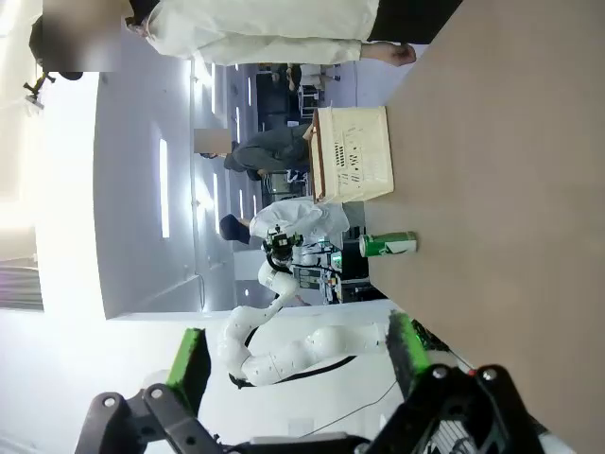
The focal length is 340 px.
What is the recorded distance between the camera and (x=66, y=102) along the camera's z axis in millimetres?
2011

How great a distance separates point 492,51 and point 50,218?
108.61 inches

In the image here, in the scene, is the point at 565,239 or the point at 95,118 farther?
the point at 95,118

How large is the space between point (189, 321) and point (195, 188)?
2472 millimetres

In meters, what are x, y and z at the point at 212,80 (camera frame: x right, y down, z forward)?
(-1.419, -2.405, 4.836)

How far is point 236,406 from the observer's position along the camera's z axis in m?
2.122

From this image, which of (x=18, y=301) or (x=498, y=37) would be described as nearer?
(x=498, y=37)

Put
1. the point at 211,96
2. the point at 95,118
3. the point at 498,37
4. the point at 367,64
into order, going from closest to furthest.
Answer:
1. the point at 498,37
2. the point at 95,118
3. the point at 367,64
4. the point at 211,96

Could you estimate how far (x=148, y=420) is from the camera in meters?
0.088

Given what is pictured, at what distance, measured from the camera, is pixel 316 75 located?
237.92 inches

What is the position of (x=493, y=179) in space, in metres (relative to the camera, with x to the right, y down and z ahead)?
(0.276, -0.078, 0.430)

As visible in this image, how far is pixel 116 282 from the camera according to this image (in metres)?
2.361

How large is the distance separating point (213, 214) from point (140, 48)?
2634mm

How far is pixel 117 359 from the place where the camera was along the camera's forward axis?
2113 mm

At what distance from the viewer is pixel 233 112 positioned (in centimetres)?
580.4

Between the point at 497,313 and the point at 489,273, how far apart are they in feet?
0.206

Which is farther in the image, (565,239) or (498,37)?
(498,37)

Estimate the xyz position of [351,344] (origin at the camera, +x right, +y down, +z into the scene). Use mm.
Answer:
(167, 379, 1106)

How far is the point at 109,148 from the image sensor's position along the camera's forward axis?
2.306 m

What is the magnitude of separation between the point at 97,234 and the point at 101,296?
0.453m

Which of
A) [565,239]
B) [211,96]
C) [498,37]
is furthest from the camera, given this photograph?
[211,96]

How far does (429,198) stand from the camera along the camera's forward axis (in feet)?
2.227

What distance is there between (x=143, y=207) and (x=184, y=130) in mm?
1477
